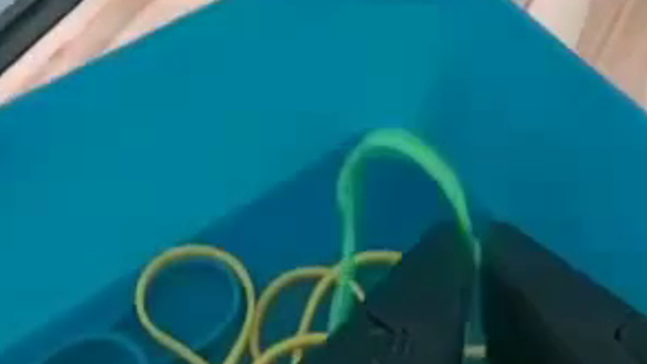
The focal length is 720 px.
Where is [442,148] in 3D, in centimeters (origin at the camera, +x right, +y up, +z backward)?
(3.4, 1.0, -20.2)

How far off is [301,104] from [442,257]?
4.44 inches

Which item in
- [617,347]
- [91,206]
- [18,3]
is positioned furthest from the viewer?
[18,3]

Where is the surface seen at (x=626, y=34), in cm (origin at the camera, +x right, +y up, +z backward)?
(10.5, 5.1, -23.4)

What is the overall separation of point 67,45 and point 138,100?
0.093 metres

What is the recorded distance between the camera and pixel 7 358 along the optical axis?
0.187 m

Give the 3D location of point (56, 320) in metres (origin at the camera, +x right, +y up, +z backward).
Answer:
(-0.066, -0.034, -0.191)

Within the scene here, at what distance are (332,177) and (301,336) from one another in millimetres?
48

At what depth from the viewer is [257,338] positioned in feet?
0.603

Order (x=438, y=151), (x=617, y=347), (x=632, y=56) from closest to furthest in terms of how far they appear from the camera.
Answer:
1. (x=617, y=347)
2. (x=438, y=151)
3. (x=632, y=56)

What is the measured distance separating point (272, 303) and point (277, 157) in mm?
40

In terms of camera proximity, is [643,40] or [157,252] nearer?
[157,252]

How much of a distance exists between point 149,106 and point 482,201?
9.2 cm

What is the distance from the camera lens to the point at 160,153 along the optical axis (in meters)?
0.183

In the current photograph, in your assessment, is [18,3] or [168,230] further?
[18,3]

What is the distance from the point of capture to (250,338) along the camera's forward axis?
7.24 inches

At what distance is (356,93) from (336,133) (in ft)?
0.045

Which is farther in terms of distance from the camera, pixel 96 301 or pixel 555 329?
pixel 96 301

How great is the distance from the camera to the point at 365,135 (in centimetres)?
20.9

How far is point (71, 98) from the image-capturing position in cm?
16.0

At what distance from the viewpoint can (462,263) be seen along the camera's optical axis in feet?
0.294

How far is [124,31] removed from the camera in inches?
9.83

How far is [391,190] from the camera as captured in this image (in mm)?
204
